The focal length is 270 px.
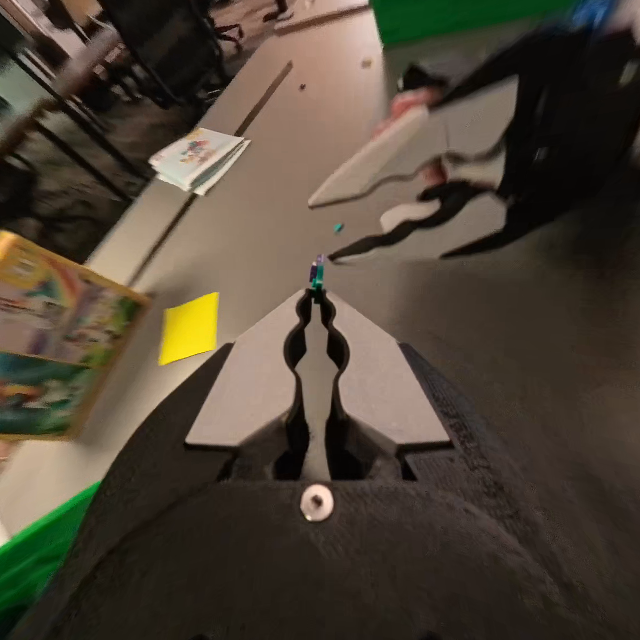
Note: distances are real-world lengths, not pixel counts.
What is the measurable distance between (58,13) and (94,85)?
49.0 cm

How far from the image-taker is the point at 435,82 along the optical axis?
128 millimetres

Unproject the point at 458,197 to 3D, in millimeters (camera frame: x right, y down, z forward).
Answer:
(77, -68, 149)

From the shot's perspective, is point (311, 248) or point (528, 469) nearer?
point (528, 469)

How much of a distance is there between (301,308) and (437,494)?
83mm

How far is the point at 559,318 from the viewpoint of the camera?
0.187m

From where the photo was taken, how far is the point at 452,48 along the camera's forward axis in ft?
1.168

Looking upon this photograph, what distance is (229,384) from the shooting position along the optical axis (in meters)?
0.079

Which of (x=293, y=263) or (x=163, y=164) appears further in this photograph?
(x=163, y=164)

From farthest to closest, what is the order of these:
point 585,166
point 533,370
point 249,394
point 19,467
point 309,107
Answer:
point 309,107, point 19,467, point 533,370, point 585,166, point 249,394

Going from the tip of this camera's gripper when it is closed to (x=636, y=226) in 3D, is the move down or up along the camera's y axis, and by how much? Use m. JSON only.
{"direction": "up", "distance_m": 0.052}

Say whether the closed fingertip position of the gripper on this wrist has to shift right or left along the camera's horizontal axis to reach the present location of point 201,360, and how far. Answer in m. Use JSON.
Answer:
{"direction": "left", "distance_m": 0.131}

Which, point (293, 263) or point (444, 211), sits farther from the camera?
point (293, 263)

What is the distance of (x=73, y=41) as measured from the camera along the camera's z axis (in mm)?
3549

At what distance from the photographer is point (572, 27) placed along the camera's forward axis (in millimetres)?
110

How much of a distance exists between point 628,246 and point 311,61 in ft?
1.878

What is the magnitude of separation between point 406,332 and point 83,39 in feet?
14.484

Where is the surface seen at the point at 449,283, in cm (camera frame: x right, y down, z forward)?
(10.9, -3.1, 22.7)

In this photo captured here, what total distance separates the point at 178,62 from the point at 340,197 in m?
2.224

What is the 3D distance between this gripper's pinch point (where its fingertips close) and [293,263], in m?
0.162

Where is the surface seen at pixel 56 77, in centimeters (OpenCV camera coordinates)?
(-167.9, -154.9, 171.3)

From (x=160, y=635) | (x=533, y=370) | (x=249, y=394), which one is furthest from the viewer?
(x=533, y=370)

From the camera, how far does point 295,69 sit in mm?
505

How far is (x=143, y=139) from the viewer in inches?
106.74

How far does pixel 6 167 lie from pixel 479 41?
3.024 metres

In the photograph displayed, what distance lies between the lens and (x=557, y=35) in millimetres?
110

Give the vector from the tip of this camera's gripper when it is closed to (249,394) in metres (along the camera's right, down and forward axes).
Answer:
(-0.020, 0.036, -0.076)
